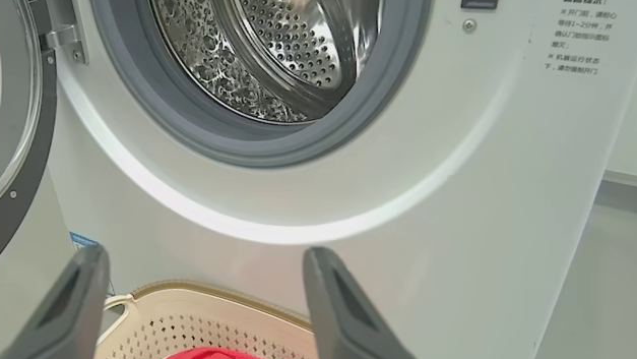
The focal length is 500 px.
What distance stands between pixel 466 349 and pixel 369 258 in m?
0.125

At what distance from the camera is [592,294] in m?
0.843

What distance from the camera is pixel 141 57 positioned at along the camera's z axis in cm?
53.4

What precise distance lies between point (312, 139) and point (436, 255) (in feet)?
0.484

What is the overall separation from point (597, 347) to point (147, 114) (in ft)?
2.159

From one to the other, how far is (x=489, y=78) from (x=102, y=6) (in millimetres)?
368

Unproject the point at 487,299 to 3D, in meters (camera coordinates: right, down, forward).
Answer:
(0.141, 0.104, 0.467)

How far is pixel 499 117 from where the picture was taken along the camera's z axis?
1.316ft

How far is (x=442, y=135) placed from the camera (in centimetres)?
43.7

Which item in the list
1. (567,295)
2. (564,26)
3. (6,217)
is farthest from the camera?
(567,295)

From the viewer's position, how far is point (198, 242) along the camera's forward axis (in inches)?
21.96

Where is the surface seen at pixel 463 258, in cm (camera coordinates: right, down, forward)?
(11.8, 6.8, 45.6)

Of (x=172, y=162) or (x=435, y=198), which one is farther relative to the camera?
(x=172, y=162)

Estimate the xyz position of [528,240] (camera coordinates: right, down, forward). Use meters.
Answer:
(0.156, 0.049, 0.431)

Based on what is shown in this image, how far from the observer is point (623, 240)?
3.190ft

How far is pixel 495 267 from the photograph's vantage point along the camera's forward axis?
1.477 ft

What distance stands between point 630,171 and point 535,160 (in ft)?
2.448

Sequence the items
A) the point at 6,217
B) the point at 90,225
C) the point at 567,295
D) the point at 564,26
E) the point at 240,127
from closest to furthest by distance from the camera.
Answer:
the point at 564,26, the point at 6,217, the point at 240,127, the point at 90,225, the point at 567,295

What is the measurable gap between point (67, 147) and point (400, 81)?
397 millimetres

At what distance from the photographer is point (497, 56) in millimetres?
399

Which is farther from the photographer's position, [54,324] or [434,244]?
[434,244]

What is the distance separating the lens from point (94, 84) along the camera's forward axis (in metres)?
0.543

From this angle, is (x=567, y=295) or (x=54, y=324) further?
(x=567, y=295)
